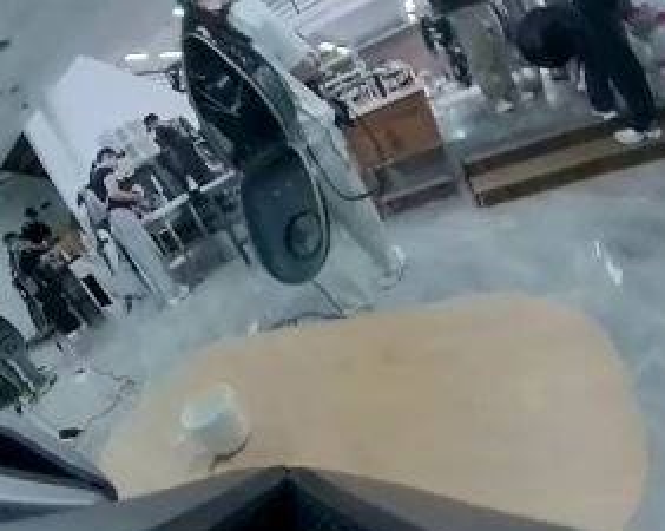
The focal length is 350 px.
The range from the camera to the spot at pixel (439, 208) is 2.52 m.
Along the camera's viewing axis, the spot at pixel (394, 208) is 2.85 m out.
Of the spot at pixel (203, 461) and the spot at pixel (552, 112), the lower depth value goes to the spot at pixel (203, 461).
Of the spot at pixel (385, 213) and the spot at pixel (409, 437), the shallower in depth is the spot at pixel (409, 437).
